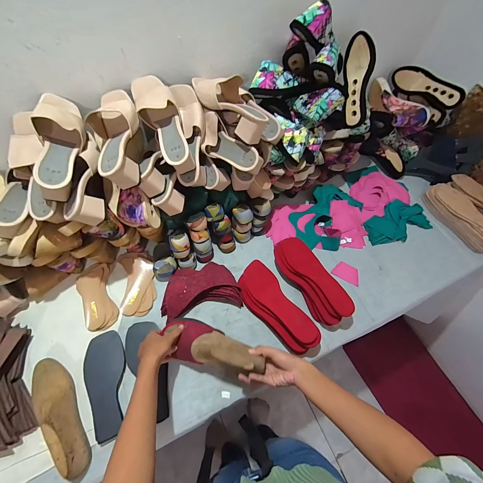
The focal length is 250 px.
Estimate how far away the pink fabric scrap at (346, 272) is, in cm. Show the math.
Endpoints: (332, 269), (358, 283)
Actual size ≈ 9.0 cm
Size in pixels = sqrt((358 - 332)^2 + (283 - 269)^2) = 30 px
Distance from the camera = focal length * actual size / size in pixels = 250 * 9.0 / 30 = 75.0 cm
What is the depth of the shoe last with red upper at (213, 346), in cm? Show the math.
Endpoints: (162, 330), (264, 372)
Actual size ≈ 24.0 cm
Size in pixels = sqrt((264 - 162)^2 + (372 - 330)^2) = 110 px
Distance from the camera = focal length * actual size / size in pixels = 250 * 24.0 / 110 = 54.5 cm
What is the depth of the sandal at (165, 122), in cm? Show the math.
Endpoints: (144, 76), (182, 173)
Actual size ≈ 23.7 cm
Size in pixels = sqrt((182 - 144)^2 + (173 - 76)^2) = 104 px
Distance from the camera = focal length * actual size / size in pixels = 250 * 23.7 / 104 = 57.0 cm
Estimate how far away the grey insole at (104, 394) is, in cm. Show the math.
Endpoints: (104, 332), (104, 443)
Actual size ≈ 24.9 cm
Size in pixels = 443 - 332 = 111 px
Distance from the camera = focal length * actual size / size in pixels = 250 * 24.9 / 111 = 56.1 cm
